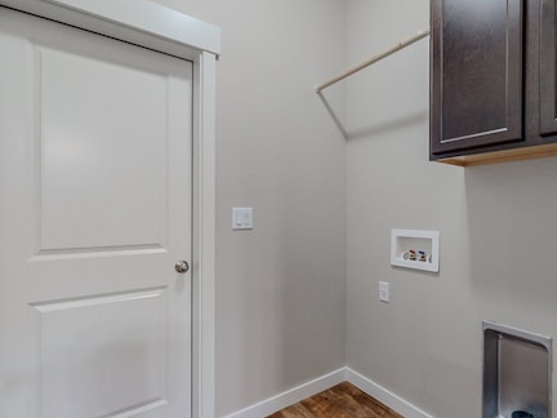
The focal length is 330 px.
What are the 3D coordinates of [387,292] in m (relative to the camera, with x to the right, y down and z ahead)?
(0.65, 0.49, 1.88)

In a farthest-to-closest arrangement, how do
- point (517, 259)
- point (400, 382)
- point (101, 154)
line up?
point (400, 382) > point (101, 154) > point (517, 259)

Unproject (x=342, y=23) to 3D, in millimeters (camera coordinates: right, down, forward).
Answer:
(438, -1241, 2193)

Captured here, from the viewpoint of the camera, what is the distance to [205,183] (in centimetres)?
166

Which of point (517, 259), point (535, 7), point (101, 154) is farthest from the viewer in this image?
point (101, 154)

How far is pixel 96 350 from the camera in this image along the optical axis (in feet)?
5.05

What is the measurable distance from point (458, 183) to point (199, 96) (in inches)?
52.7

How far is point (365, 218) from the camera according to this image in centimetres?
204

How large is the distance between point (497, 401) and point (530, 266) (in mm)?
670

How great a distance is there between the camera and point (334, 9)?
84.9 inches

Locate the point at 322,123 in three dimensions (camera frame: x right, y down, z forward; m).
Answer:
(0.29, -0.54, 2.08)

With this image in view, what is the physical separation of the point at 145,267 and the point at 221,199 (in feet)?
1.58

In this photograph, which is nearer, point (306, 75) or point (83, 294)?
point (83, 294)

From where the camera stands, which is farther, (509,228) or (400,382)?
(400,382)

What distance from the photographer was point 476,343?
1434mm

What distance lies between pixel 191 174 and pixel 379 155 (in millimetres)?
1083

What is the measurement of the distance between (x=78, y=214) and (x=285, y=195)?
101 centimetres

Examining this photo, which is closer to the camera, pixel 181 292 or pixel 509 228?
pixel 509 228

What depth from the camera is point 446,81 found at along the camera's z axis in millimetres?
1257

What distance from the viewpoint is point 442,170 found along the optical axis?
1584mm

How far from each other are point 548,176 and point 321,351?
1.57 m

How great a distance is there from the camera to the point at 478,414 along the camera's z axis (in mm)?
1420

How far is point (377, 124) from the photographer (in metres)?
1.95
